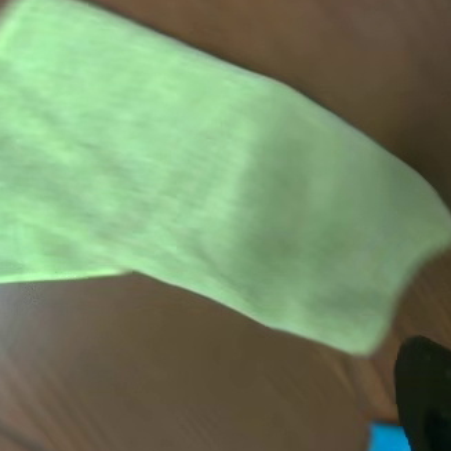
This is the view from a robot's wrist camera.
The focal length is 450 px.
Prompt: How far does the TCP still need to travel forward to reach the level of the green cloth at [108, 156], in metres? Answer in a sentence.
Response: The gripper's remaining advance to be level with the green cloth at [108, 156] is 0.194 metres.

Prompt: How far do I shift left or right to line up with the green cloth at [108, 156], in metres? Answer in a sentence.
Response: The left-right offset of the green cloth at [108, 156] with respect to the end effector is 0.041 metres to the left.

